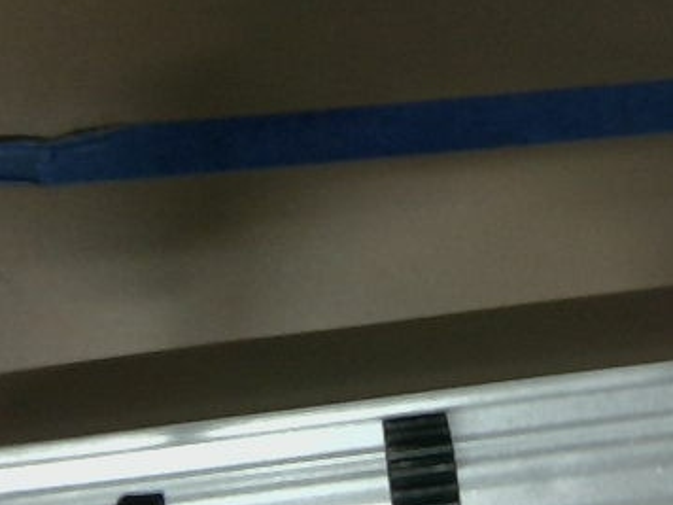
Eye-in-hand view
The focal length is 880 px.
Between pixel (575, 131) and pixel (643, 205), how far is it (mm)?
About 20 millimetres.

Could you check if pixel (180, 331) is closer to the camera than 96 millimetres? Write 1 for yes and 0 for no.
0

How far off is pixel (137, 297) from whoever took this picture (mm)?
About 170 millimetres.

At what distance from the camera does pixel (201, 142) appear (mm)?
About 163 millimetres.

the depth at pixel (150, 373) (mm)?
About 173 millimetres.

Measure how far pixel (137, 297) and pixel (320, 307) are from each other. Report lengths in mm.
About 35 millimetres.

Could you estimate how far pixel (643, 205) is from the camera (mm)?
About 167 millimetres.

